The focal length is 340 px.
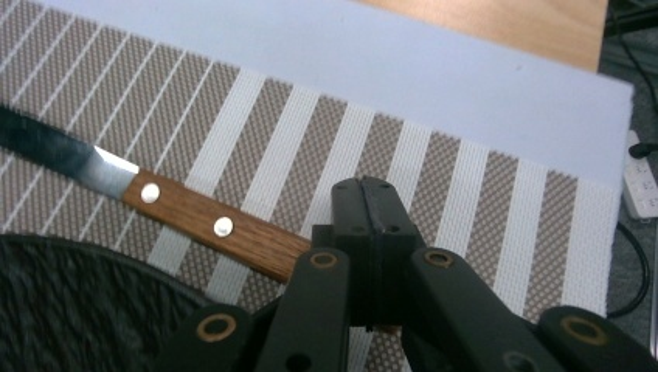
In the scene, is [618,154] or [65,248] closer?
[65,248]

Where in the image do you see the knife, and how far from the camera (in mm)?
[194,216], 106 mm

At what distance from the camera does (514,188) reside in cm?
12.4

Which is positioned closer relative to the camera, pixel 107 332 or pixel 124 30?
pixel 107 332

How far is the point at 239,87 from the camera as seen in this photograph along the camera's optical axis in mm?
132

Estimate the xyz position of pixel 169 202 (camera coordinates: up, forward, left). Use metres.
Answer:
(-0.005, 0.107, 0.050)

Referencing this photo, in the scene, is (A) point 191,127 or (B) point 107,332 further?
(A) point 191,127

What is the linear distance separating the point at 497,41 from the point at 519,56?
0.58 inches

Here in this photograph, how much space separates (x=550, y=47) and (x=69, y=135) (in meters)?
0.205

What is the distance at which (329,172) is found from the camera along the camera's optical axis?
123 millimetres

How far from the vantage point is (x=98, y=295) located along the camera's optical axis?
0.090 m

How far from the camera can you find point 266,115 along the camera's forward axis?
0.129 metres

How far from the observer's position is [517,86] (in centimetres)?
13.7

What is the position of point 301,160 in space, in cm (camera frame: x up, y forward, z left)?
(1.0, 12.4, 0.9)

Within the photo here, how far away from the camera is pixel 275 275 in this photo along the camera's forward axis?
0.103 m

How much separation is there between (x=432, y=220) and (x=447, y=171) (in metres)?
0.020

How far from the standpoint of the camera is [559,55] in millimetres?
152

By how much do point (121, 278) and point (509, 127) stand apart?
0.141 meters
